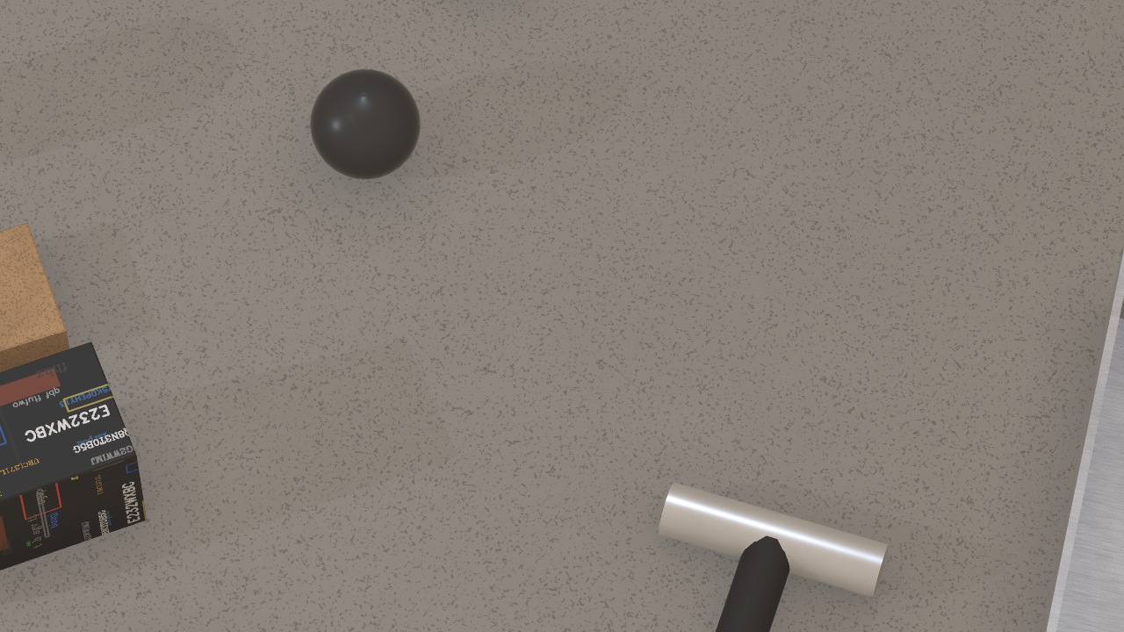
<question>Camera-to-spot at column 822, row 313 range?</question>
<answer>217 cm.</answer>
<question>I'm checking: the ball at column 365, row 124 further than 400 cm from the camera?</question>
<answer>no</answer>
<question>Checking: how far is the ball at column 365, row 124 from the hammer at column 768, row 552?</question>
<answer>~31 cm</answer>
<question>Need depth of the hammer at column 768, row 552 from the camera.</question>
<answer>Close to 207 cm.</answer>
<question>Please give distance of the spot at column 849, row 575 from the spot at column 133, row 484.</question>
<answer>Around 35 cm, point to point.</answer>
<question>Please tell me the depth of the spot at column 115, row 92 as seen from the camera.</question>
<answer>That's 223 cm.</answer>
